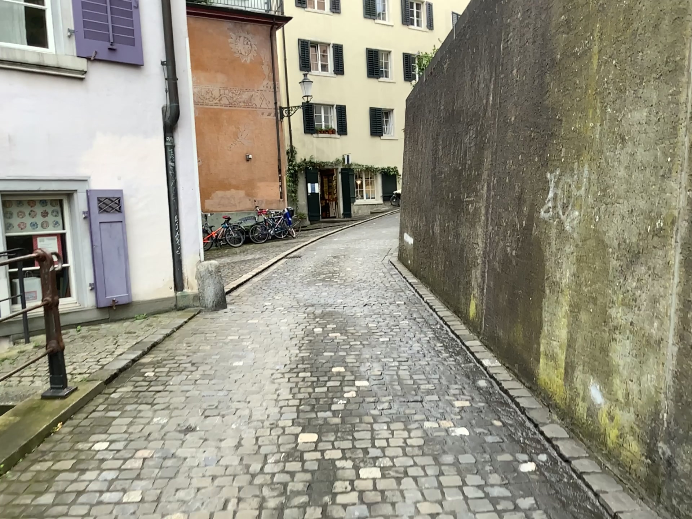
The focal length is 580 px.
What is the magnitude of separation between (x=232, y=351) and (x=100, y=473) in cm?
211

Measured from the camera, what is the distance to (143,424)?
347cm

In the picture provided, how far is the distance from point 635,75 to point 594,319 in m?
1.16

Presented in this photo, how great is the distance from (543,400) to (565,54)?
207 cm

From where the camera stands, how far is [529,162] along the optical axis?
12.8 feet

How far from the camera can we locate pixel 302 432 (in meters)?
3.33

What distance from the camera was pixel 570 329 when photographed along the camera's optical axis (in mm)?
3158

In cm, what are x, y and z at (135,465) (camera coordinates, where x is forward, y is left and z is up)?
(297, 105, -105)

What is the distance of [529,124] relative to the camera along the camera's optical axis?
3922 mm

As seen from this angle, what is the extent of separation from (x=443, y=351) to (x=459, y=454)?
1831 millimetres

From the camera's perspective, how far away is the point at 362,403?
377 centimetres

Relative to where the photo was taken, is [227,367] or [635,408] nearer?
[635,408]

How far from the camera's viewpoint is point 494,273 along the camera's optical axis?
4535 millimetres

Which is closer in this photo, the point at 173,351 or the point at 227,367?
the point at 227,367

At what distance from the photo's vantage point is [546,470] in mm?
2781

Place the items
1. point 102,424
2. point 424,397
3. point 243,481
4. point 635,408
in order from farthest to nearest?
1. point 424,397
2. point 102,424
3. point 243,481
4. point 635,408

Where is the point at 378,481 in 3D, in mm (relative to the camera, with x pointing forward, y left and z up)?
(2764, -183, -1058)

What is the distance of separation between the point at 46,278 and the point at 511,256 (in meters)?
3.15

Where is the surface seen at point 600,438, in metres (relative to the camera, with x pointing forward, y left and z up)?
(2.79, -1.25, -0.86)

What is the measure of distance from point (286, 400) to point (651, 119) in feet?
8.73

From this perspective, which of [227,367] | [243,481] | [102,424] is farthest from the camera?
[227,367]

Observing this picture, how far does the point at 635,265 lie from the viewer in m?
2.53
